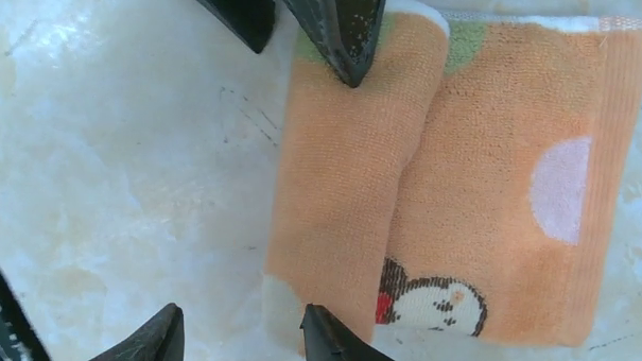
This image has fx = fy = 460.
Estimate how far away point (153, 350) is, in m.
0.10
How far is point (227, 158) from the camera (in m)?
0.20
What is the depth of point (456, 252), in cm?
18.7
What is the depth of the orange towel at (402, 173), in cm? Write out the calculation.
True span ≈ 13.7 cm
Endpoints: (280, 166), (618, 187)
Span in pixels = √((618 − 280)² + (187 − 166)²) = 339 px
Depth = focal length × true span / span in pixels = 460 × 13.7 / 339 = 18.6 cm
